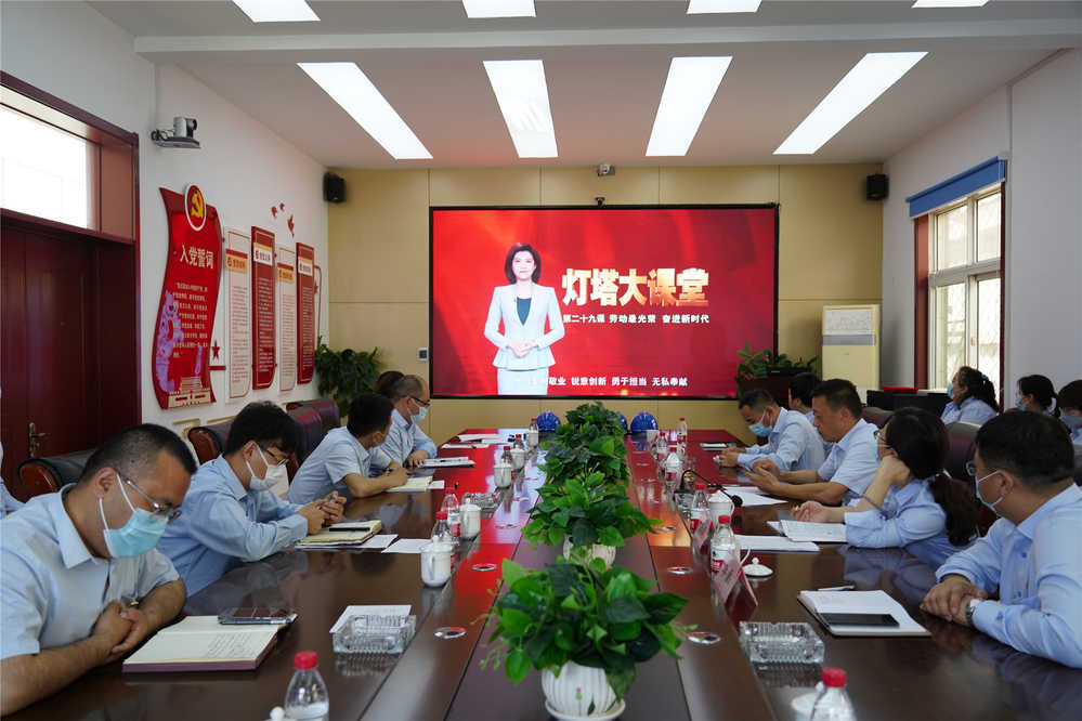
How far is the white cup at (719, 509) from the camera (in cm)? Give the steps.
Edges: (720, 490), (720, 523)
Real size: about 11.3 cm
Size in the image = 523 - 490 = 33 px
Focal length: about 900 px
Depth = focal length * real size / size in the image = 900 * 11.3 / 33 = 308.2 cm
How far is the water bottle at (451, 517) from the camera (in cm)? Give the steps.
Edges: (452, 493), (452, 536)
Real size: about 13.7 cm
Size in the image = 536 - 493 = 43 px
Depth = focal length * real size / size in the image = 900 * 13.7 / 43 = 286.7 cm
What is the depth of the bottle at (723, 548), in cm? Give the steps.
Edges: (720, 515), (720, 571)
Real size: about 14.5 cm
Size in the image = 571 - 515 = 56 px
Depth = focal length * real size / size in the image = 900 * 14.5 / 56 = 233.0 cm
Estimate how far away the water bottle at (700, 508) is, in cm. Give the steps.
Edges: (695, 485), (695, 531)
Real size: about 14.9 cm
Size in the image = 531 - 485 = 46 px
Depth = focal length * real size / size in the image = 900 * 14.9 / 46 = 291.5 cm
